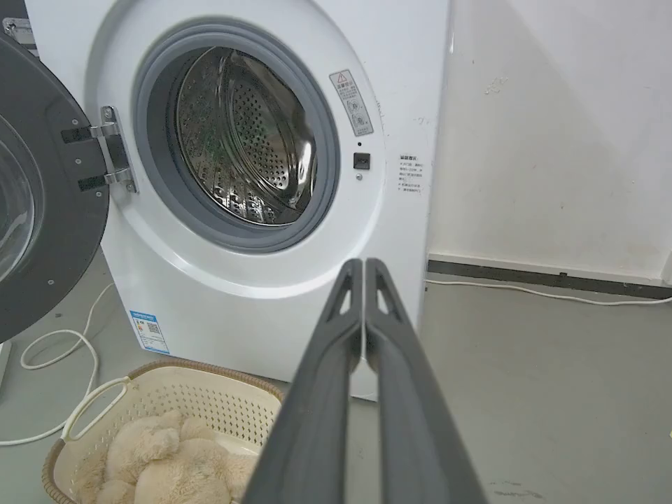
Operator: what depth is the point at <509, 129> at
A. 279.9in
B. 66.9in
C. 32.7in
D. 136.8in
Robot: C
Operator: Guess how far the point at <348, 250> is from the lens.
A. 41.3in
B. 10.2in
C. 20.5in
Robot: C
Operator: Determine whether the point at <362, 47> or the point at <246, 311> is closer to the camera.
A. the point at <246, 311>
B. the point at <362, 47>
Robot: B
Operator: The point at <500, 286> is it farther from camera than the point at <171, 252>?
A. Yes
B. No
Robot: A
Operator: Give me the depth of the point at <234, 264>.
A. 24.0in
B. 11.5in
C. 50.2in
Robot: A
